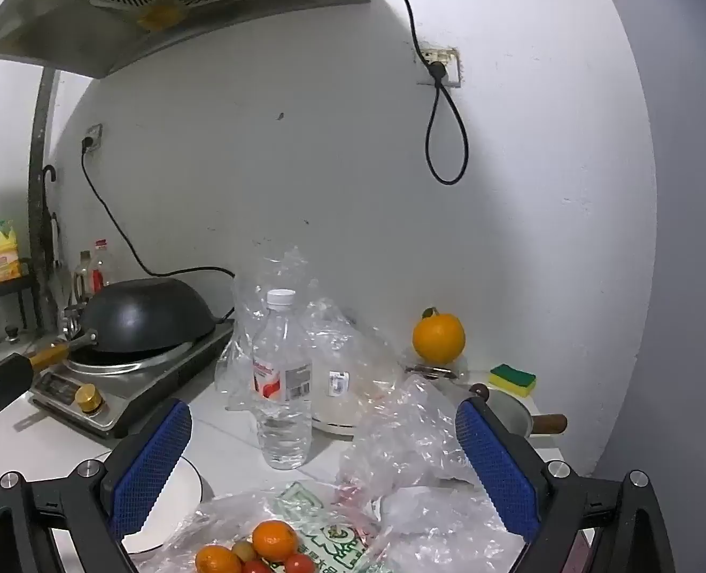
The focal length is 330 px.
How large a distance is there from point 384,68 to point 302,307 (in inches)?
20.24

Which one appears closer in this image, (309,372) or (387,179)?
(309,372)

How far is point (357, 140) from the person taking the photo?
0.61m

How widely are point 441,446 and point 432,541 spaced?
0.10 meters

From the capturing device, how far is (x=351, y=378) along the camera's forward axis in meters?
0.45

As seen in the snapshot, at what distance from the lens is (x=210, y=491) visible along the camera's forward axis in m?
0.31

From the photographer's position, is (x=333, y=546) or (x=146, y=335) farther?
(x=146, y=335)

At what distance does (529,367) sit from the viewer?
628 millimetres

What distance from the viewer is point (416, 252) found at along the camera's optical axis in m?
0.64

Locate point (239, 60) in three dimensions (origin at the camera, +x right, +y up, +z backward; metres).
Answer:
(-0.255, 0.548, -0.615)

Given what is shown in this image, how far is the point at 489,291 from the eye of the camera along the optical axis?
0.62 meters

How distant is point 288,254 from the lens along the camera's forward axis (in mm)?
520

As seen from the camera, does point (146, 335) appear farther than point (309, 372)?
Yes

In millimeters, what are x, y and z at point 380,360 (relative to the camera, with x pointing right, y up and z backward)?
(39, -102, -447)

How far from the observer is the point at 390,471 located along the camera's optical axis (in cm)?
28.1

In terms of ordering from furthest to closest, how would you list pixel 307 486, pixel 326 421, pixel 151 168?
1. pixel 151 168
2. pixel 326 421
3. pixel 307 486

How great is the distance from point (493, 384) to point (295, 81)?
0.75 meters

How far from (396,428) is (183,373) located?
0.42 m

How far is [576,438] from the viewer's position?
62.5cm

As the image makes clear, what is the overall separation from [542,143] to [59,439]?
1.02 meters

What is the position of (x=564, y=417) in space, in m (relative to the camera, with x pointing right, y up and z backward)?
(0.306, -0.179, -0.371)

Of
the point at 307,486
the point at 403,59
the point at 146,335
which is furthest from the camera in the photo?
the point at 403,59

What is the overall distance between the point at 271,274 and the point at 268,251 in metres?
0.20
